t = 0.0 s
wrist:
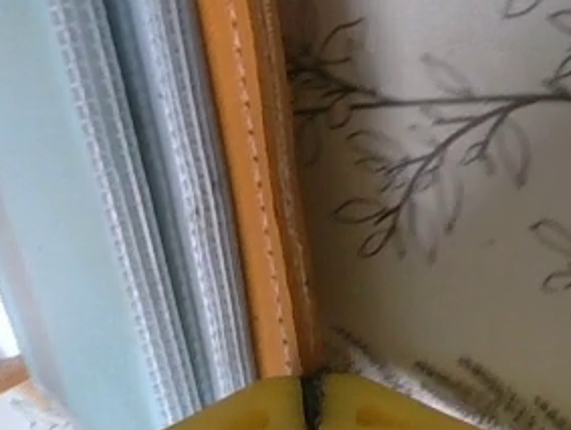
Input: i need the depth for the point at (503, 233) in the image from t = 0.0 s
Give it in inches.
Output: around 3.2 inches
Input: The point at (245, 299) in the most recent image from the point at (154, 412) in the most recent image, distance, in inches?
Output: around 0.9 inches
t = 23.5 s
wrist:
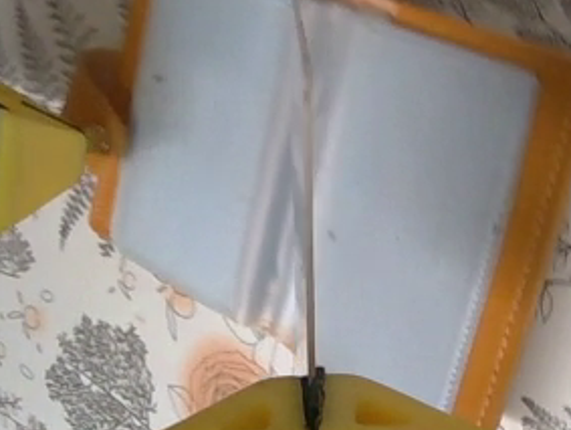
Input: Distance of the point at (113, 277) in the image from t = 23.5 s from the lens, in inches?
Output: around 11.0 inches
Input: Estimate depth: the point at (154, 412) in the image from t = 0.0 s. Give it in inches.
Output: around 4.3 inches
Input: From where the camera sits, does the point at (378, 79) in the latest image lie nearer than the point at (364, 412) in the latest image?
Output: no
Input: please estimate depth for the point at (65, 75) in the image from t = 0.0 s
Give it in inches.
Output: around 3.4 inches
